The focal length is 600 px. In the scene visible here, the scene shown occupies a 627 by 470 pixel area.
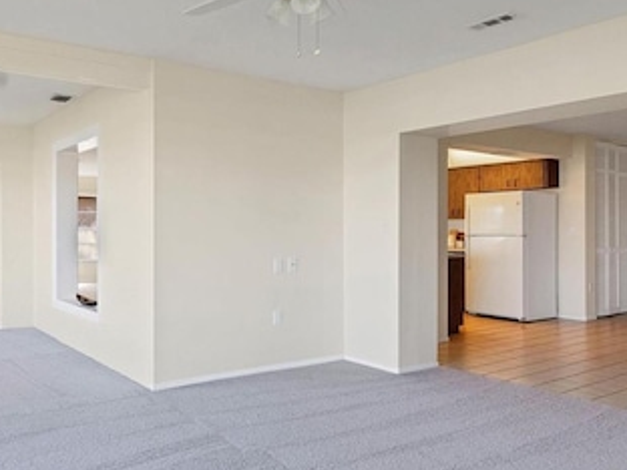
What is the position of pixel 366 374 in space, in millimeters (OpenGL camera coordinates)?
(425, -1185, -5263)

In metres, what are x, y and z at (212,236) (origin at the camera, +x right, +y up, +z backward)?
(-0.85, 0.00, -4.89)

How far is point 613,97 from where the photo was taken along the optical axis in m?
4.03

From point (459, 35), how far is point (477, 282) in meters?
5.36

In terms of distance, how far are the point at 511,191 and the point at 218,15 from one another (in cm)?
595

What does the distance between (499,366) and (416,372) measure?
87cm

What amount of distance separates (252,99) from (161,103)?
893mm

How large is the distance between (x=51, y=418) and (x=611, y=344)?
5.81 m

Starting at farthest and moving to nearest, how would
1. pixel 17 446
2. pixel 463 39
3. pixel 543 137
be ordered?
pixel 543 137
pixel 463 39
pixel 17 446

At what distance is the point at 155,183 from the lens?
4.52 m

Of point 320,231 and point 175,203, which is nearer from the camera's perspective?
point 175,203

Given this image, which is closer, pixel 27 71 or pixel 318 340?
pixel 27 71

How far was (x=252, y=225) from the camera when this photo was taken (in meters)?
5.16

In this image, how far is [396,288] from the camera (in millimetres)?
5371

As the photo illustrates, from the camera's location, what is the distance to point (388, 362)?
17.7 feet

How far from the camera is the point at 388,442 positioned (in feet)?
11.9

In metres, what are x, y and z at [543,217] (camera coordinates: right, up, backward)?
(3.09, 0.25, -8.64)

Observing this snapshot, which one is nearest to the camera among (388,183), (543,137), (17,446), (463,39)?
(17,446)

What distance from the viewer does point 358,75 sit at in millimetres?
5159

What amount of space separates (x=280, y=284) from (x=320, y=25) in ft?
7.79

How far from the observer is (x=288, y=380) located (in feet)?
16.3

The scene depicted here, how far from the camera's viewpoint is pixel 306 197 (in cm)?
555

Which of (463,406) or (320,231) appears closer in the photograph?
(463,406)
